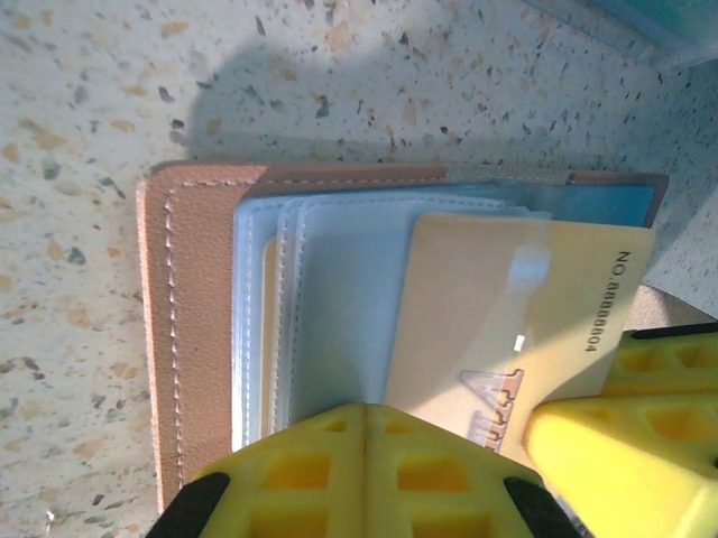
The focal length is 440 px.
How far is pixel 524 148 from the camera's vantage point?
0.108 m

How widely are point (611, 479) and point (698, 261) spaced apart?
0.592ft

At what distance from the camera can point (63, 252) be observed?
0.198 feet

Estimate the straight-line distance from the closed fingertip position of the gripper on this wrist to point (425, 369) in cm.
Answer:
1.8

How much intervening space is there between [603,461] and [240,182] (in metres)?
0.091

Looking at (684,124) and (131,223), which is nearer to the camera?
(131,223)

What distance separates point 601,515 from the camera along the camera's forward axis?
0.094 meters

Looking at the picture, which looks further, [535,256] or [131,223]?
[535,256]

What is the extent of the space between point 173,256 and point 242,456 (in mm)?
33

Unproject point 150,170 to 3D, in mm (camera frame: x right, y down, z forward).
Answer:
(-30, -14, 63)

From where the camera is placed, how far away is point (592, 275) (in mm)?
92

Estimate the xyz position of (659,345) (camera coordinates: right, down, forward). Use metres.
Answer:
(0.080, 0.021, 0.115)

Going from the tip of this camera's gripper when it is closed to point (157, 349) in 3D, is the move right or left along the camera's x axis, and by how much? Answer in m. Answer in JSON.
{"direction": "left", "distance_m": 0.033}

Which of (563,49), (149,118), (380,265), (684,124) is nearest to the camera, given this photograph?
(149,118)

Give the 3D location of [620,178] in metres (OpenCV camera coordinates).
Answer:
(0.078, -0.027, 0.129)

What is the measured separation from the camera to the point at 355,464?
2.62 inches

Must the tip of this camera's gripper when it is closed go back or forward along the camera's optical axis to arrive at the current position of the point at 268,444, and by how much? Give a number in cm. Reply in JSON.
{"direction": "back", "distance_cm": 2.0}

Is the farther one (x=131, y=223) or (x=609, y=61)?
(x=609, y=61)

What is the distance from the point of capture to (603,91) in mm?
119

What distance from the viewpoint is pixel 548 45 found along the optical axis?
100 mm

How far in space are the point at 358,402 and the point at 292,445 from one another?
0.020 meters

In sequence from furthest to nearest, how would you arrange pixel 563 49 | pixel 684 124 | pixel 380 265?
pixel 684 124
pixel 563 49
pixel 380 265

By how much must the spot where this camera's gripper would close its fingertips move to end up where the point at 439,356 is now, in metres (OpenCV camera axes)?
(0.016, -0.015, 0.002)

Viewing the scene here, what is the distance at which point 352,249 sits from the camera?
0.251 ft

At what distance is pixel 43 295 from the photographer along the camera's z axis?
0.200 feet

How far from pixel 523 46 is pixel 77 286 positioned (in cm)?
9.9

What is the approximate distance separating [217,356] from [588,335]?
0.080 meters
